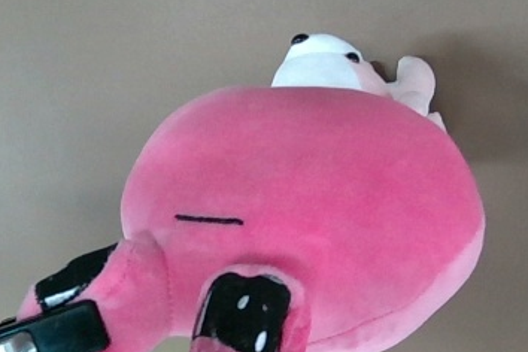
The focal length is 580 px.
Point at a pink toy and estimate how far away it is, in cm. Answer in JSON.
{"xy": [302, 220], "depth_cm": 23.0}
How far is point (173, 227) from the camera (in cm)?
24.3
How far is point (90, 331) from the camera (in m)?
0.219
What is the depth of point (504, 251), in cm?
56.4
